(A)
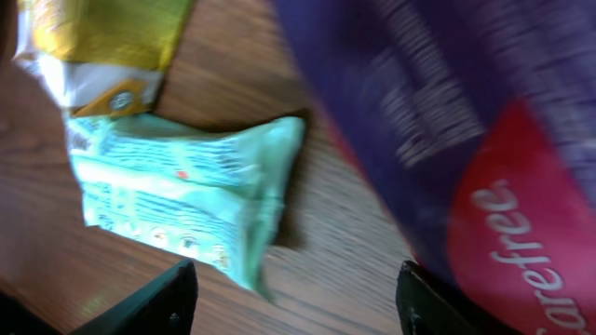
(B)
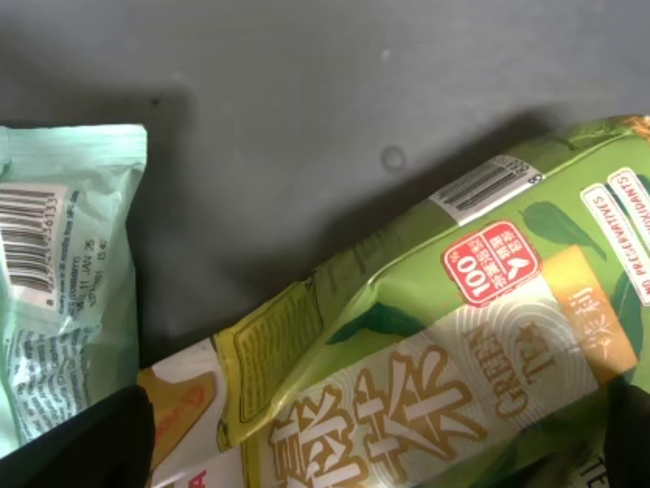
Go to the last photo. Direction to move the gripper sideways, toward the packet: right.
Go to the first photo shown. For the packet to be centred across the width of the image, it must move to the right.
